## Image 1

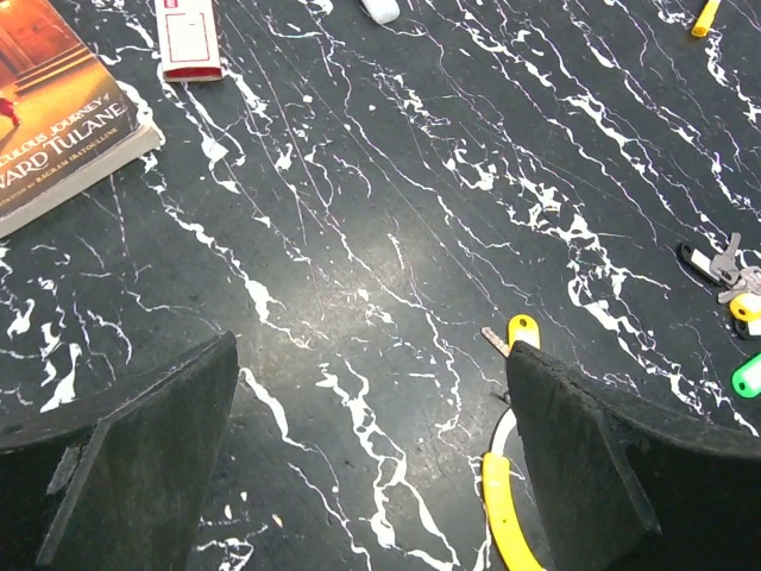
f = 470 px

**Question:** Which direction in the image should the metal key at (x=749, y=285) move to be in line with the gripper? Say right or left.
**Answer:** left

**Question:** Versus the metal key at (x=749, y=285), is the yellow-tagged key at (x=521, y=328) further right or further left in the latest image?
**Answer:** left

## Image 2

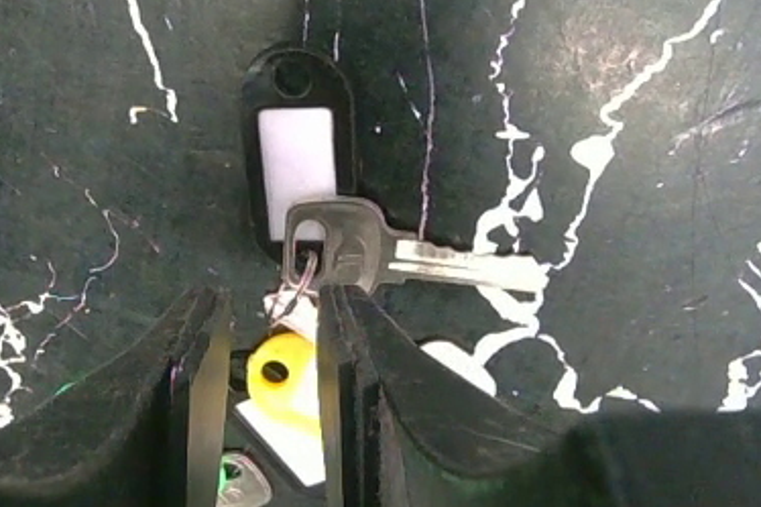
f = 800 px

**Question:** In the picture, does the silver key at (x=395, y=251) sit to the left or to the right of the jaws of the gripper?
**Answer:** right

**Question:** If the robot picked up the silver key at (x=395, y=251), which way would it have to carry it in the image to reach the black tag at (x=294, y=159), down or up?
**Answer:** up

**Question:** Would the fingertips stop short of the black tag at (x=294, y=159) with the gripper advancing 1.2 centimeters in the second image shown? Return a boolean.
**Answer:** true

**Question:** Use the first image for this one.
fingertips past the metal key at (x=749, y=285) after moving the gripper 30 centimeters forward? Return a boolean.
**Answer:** true

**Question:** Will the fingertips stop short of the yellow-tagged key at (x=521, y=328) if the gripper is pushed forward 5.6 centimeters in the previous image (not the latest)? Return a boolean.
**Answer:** true

